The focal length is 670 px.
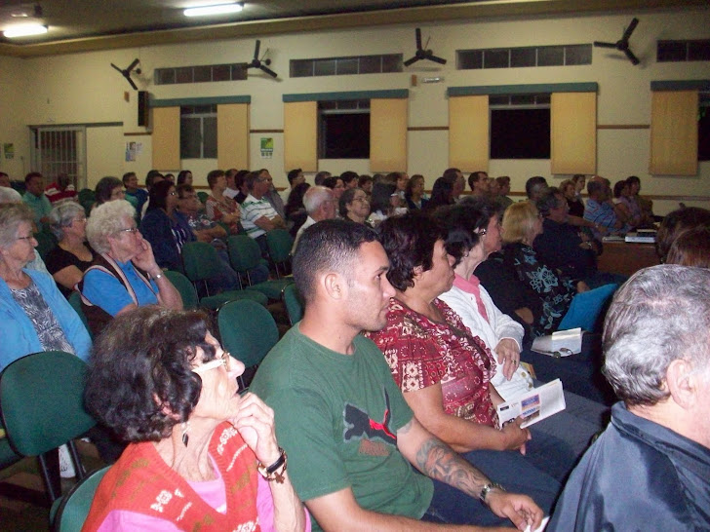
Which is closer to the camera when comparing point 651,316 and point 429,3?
point 651,316

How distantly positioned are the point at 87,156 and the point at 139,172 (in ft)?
5.09

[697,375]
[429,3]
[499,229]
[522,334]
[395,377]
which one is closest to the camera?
[697,375]

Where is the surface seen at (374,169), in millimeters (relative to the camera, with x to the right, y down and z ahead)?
(356, -1817, 12609)

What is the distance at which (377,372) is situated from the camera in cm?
188

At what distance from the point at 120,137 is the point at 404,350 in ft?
46.3

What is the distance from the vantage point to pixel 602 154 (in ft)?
36.7

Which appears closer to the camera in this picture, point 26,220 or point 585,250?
point 26,220

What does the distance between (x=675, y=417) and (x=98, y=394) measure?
3.57 ft

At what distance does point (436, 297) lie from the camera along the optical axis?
2.57m

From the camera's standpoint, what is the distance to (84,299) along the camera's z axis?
329cm

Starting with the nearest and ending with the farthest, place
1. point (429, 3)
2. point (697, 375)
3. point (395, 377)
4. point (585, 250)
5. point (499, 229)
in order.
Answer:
point (697, 375) → point (395, 377) → point (499, 229) → point (585, 250) → point (429, 3)

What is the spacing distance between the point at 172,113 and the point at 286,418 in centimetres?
1347

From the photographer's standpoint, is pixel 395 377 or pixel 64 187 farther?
pixel 64 187

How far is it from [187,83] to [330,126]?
10.6 feet

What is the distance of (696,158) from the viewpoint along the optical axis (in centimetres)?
1077

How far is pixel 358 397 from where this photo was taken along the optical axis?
5.73ft

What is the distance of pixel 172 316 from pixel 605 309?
284 cm

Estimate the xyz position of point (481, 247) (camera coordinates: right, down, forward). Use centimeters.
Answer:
(57, -8, 306)

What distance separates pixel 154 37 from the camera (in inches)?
534

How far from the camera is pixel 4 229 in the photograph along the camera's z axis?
2984 mm

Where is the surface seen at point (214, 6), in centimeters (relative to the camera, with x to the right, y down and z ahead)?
(-236, -436, 1130)

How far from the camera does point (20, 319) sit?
2.80 metres
